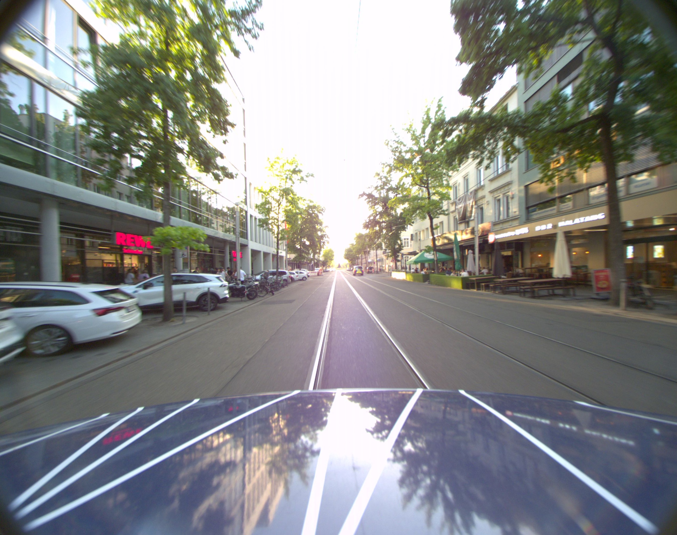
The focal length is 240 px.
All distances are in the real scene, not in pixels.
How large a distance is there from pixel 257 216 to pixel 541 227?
25.1 metres

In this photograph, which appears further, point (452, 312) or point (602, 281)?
point (602, 281)

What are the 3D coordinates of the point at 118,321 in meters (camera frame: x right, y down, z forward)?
(-5.10, 1.19, 5.47)

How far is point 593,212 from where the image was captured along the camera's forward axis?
33.3 ft

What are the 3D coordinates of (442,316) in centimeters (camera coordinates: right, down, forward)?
(340, 153, 787)

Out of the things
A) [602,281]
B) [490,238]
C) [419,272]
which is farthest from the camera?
[419,272]

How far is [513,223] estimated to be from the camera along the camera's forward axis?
59.4ft

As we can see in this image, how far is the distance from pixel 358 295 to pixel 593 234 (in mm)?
12809

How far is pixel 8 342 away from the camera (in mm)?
3925

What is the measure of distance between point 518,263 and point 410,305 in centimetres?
1273

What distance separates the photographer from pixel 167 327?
25.3 ft

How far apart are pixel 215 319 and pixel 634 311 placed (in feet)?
46.6

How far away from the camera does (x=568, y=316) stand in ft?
23.6

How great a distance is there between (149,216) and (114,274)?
479 centimetres

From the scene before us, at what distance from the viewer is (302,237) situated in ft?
114

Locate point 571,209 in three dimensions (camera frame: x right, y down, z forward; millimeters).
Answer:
(13302, -3456, 13630)

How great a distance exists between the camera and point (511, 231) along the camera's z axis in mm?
15132

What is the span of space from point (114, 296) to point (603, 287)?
16209mm

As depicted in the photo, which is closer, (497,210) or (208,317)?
(208,317)

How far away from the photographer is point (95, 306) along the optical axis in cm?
519

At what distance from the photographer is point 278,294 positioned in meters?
17.1

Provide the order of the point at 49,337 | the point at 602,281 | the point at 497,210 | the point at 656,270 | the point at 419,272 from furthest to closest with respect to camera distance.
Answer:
1. the point at 419,272
2. the point at 497,210
3. the point at 656,270
4. the point at 602,281
5. the point at 49,337

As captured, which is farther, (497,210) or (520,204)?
(497,210)
